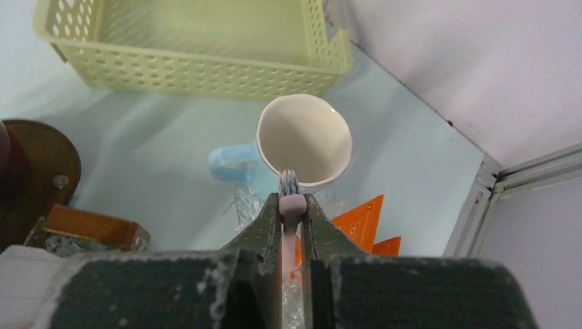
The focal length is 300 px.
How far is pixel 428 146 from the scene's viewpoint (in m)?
0.428

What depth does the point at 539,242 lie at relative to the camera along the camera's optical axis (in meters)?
0.367

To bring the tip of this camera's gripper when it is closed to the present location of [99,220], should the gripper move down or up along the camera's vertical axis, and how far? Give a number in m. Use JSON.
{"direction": "down", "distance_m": 0.022}

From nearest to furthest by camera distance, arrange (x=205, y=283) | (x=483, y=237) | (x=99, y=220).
(x=205, y=283) → (x=99, y=220) → (x=483, y=237)

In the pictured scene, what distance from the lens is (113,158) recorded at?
299mm

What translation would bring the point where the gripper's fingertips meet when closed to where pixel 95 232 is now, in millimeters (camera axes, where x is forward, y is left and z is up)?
(57, 139, -30)

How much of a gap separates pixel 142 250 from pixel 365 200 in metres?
0.251

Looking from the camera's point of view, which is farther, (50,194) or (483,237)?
(483,237)

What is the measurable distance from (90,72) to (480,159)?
0.520 m

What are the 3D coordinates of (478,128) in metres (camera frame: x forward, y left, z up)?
(0.458, -0.290, 0.059)

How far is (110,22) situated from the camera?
34.9cm

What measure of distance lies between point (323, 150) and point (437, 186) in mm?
223

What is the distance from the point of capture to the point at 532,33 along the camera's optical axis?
1.102ft

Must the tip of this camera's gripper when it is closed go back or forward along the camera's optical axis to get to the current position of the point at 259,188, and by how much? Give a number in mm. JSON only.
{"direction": "forward", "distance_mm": 127}

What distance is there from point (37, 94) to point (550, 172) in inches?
25.28

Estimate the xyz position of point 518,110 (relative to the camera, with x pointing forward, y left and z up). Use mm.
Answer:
(405, -312, 77)

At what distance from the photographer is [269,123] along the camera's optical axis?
0.810 feet

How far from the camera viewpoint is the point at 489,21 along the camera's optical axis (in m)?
0.350

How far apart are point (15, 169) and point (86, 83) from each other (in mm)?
124

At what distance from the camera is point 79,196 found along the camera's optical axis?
0.279 meters

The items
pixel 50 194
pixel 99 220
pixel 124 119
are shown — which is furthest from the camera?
pixel 124 119

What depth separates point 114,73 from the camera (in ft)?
0.959

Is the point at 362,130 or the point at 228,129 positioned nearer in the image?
the point at 228,129

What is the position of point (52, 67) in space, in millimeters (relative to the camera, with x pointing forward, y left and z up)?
(313, 258, 106)

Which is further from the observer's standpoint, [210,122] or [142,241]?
[210,122]

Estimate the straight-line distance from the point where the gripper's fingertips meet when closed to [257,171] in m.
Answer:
0.103

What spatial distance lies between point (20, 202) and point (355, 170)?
1.101 feet
